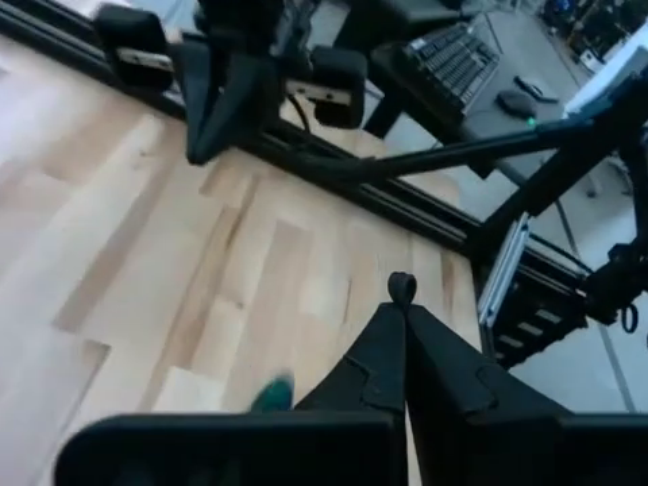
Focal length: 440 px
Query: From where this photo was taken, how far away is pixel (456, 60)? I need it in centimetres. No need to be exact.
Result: Roughly 84 cm from the viewpoint.
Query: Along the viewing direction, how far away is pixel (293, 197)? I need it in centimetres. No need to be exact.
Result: It's roughly 53 cm from the lens.
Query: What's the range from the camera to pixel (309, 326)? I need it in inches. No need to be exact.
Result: Around 17 in.
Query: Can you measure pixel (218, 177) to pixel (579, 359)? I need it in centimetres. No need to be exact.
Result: That's roughly 206 cm.
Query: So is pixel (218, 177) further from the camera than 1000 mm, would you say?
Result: no
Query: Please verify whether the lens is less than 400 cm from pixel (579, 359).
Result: yes
